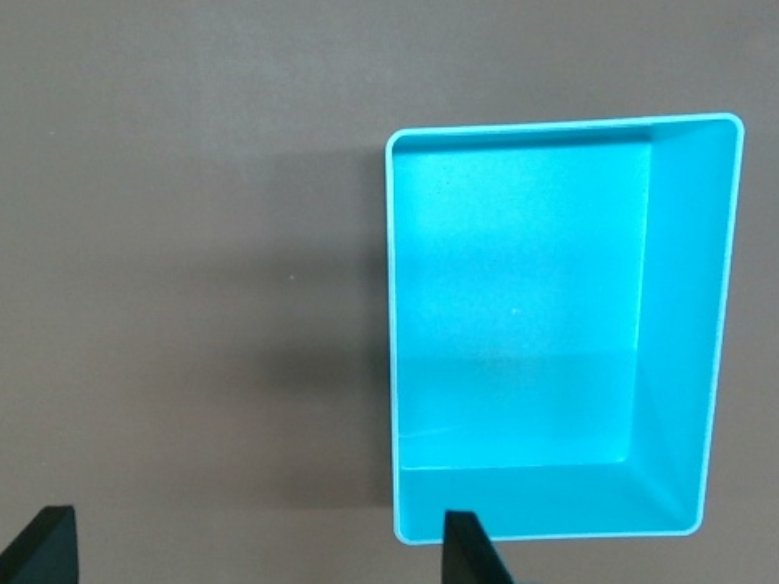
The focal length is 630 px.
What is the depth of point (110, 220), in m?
0.54
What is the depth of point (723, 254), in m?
0.43
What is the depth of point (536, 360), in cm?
56.1
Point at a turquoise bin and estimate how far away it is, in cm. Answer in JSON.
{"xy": [683, 313], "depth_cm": 48.4}
